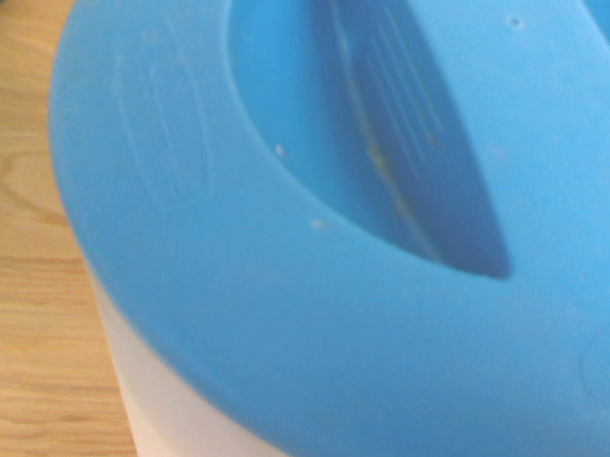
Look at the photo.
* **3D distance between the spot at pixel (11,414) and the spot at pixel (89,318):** 5.3 centimetres
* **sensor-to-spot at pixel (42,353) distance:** 35.7 centimetres
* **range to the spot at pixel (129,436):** 34.1 centimetres
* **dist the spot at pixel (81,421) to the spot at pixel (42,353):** 3.7 centimetres
